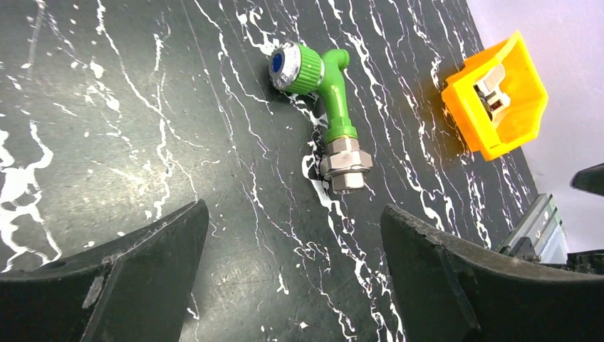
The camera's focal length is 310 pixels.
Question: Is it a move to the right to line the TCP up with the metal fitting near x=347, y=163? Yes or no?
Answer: Yes

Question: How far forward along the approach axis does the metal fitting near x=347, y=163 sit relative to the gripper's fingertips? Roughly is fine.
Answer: ~3 inches

